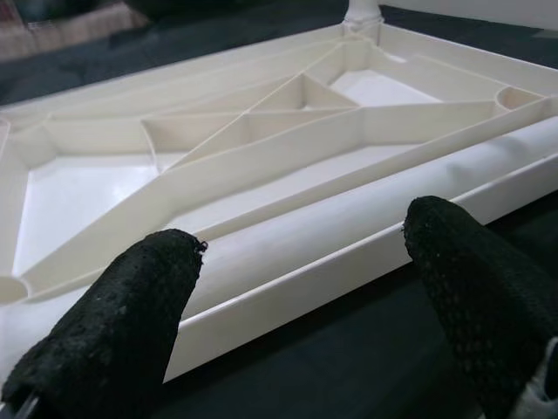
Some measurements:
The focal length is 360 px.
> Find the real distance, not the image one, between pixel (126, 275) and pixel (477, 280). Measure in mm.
69
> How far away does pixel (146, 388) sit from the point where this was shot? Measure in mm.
67
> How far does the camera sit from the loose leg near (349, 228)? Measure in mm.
158
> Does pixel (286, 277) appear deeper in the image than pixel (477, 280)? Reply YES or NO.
YES
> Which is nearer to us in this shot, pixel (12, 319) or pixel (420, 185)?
pixel (12, 319)
